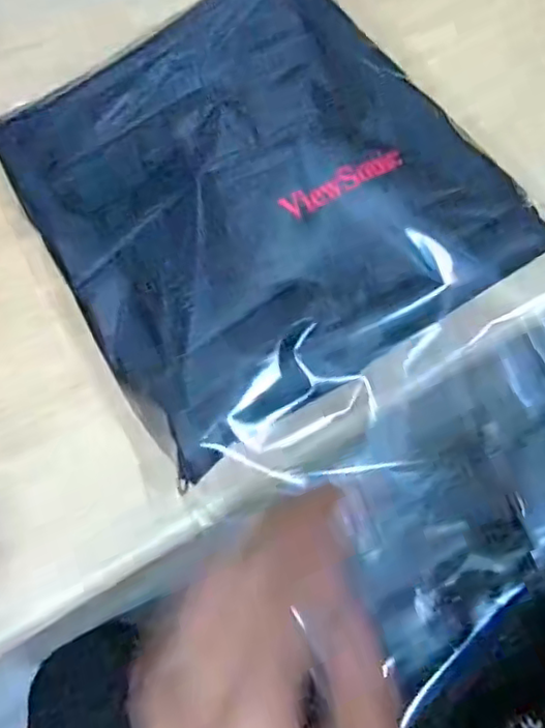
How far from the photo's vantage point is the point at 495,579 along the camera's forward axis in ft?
1.17

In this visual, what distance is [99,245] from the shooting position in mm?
386

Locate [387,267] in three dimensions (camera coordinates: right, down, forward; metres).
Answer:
(0.068, -0.057, 0.356)

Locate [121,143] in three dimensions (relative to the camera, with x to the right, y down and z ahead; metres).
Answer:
(-0.099, -0.147, 0.407)

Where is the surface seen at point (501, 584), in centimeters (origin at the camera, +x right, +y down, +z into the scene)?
(12.6, 11.7, 35.6)

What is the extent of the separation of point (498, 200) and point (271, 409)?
18.5 centimetres

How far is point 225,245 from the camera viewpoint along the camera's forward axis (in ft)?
1.20

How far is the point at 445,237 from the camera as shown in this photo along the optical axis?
0.35 metres

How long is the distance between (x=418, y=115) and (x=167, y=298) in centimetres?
20.0

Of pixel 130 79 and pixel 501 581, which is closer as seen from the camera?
pixel 501 581

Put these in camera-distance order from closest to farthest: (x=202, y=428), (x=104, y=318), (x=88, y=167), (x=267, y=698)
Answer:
(x=267, y=698)
(x=202, y=428)
(x=104, y=318)
(x=88, y=167)

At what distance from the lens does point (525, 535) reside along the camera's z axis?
35.8 cm

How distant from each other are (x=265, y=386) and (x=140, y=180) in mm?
159

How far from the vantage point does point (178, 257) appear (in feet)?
1.20

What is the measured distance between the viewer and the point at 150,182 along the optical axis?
390mm

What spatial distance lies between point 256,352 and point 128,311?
7.8 cm

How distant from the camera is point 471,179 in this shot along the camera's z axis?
36.4 centimetres

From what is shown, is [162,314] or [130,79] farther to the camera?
[130,79]

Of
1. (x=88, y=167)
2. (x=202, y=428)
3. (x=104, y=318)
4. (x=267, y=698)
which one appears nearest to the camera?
(x=267, y=698)

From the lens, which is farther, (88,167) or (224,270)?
(88,167)

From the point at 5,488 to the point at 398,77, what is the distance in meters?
0.35

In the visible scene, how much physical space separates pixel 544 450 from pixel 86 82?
38.5 cm

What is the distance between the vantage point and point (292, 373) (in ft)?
1.13
